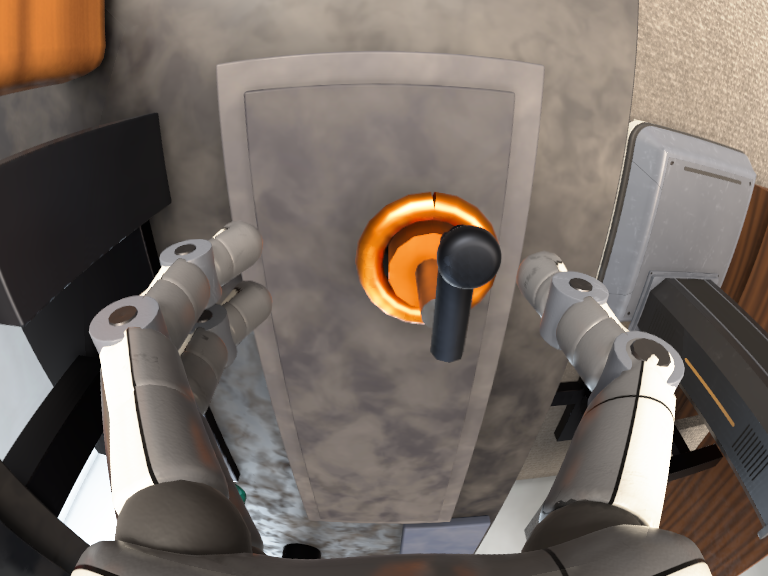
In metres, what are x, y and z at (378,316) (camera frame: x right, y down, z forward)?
(-0.004, 0.020, 0.274)

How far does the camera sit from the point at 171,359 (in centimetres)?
6.4

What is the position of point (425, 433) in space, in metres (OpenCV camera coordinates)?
(0.039, 0.138, 0.344)

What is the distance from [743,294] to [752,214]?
0.891 ft

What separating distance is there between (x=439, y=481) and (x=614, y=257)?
772mm

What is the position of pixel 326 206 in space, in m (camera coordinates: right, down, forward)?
(-0.036, -0.051, 0.232)

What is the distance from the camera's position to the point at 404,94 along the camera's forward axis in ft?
0.646

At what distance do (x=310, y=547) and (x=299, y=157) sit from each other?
632mm

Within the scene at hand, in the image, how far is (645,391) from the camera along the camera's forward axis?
0.064 m

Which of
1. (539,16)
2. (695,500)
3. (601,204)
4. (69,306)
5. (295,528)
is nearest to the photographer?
(539,16)

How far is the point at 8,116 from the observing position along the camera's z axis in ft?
0.656

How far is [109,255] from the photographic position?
0.258 m

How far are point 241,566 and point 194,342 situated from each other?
3.12 inches

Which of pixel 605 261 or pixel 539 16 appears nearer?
pixel 539 16

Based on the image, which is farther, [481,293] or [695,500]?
[695,500]

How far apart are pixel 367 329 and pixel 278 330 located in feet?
0.223

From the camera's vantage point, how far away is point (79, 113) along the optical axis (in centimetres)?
21.0

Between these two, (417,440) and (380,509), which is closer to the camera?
(417,440)

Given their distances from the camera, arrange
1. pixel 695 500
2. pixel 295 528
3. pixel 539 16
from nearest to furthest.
1. pixel 539 16
2. pixel 295 528
3. pixel 695 500

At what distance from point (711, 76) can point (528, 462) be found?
1.796 meters

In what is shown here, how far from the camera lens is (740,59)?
0.698 m

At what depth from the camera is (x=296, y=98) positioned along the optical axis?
0.198 meters

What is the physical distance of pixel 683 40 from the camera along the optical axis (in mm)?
712
